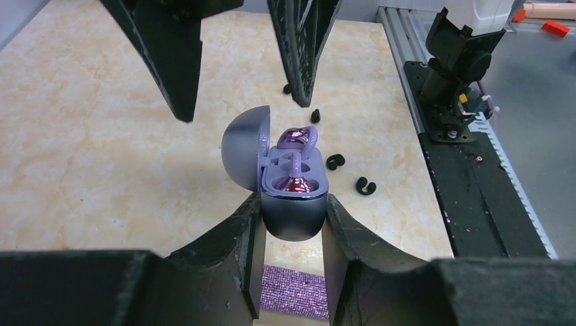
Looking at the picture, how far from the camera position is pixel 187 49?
7.54 inches

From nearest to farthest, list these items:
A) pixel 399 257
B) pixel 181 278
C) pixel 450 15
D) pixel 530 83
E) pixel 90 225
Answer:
pixel 181 278 < pixel 399 257 < pixel 90 225 < pixel 450 15 < pixel 530 83

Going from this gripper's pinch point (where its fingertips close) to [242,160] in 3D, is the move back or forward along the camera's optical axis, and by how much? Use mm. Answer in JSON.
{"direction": "back", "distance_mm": 29}

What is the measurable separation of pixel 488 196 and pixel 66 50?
0.724 metres

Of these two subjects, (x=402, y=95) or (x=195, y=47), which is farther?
(x=402, y=95)

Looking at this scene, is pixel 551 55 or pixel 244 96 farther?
pixel 551 55

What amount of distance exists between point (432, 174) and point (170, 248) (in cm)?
36.3

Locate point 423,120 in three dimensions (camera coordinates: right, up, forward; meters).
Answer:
(0.214, 0.070, 0.478)

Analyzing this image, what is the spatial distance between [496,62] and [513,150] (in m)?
0.240

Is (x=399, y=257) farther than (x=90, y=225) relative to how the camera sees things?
No

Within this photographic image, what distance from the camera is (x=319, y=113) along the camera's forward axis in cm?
46.9

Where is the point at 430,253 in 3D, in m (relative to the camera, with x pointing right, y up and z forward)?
(0.167, -0.110, 0.355)

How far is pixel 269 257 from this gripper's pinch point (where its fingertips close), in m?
0.209

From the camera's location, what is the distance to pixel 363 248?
8.0cm

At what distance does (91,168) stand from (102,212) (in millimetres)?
73

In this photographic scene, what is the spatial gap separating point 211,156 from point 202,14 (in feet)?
0.770

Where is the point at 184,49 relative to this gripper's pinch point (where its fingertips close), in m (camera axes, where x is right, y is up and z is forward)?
(-0.070, 0.093, 0.040)

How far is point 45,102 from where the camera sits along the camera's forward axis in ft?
1.447

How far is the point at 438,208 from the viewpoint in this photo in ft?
1.289

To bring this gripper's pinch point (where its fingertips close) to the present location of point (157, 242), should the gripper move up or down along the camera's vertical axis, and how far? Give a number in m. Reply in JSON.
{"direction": "down", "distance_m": 0.072}

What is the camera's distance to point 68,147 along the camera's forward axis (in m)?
0.398

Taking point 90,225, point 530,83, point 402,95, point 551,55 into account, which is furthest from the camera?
point 551,55

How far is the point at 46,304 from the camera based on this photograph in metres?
0.031

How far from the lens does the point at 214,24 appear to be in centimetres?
59.9

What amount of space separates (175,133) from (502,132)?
20.53 inches

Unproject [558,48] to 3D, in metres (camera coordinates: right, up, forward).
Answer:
(0.588, 0.253, 0.643)

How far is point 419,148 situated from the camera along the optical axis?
0.450 metres
